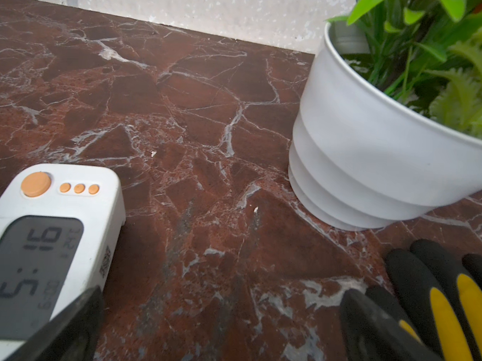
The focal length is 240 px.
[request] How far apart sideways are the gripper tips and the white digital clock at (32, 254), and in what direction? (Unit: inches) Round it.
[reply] Left: 4 in.
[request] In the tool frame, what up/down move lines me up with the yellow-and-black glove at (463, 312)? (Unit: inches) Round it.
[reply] Down: 2 in.
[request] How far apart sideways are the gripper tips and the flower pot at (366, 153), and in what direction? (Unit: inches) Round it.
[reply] Right: 3 in.
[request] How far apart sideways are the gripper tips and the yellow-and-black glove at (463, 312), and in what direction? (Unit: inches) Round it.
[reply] Right: 6 in.
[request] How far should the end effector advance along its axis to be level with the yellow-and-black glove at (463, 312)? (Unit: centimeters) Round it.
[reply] 3 cm.
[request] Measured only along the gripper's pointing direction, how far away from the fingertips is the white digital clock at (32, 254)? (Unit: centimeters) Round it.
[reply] 3 cm.
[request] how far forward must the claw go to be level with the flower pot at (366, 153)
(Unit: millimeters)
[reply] 54 mm.
